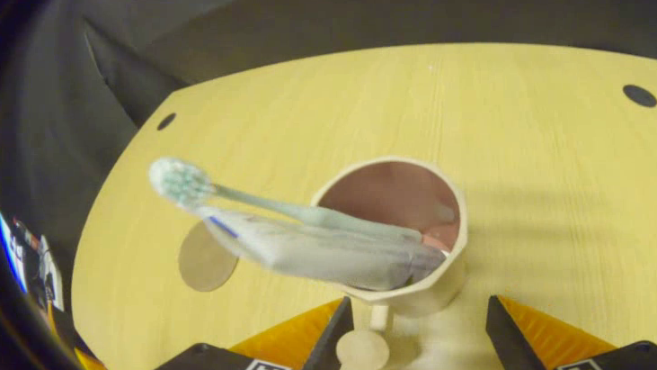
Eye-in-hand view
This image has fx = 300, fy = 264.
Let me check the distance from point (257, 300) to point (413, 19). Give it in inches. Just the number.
17.7

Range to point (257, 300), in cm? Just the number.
23.6

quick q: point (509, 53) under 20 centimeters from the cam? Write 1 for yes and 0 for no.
0

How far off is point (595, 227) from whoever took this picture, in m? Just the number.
0.150

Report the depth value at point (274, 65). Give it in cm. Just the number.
50.9

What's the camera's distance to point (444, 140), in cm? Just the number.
26.1

